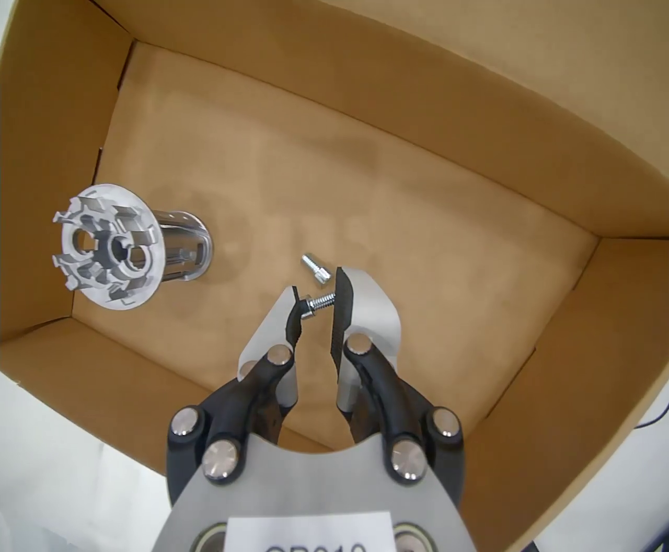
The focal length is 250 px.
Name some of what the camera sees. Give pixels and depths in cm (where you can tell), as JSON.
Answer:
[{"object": "small silver bolt", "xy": [319, 302]}, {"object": "finned metal hub", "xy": [125, 249], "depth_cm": 10.9}]

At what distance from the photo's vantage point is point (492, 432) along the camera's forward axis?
0.143 meters

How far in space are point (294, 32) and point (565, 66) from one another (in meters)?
0.088

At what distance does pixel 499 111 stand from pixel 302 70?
0.271 feet

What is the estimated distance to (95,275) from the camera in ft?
0.360

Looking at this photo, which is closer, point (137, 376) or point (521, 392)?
point (521, 392)

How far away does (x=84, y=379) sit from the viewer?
14.9 cm

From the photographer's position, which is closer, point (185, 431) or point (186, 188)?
point (185, 431)

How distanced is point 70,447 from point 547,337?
1.316ft

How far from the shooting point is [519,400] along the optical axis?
0.446ft

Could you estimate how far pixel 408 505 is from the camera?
0.166 ft

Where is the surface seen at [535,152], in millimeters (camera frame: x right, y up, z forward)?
(80, 48, 87)

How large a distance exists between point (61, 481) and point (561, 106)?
1.533 feet

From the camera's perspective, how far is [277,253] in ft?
0.506

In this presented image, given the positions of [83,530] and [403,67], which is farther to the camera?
[83,530]

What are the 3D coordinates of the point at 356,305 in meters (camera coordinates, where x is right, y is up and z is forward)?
(0.012, -0.011, 0.100)

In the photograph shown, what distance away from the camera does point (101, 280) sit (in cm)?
10.9

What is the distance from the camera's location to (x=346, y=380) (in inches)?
3.48
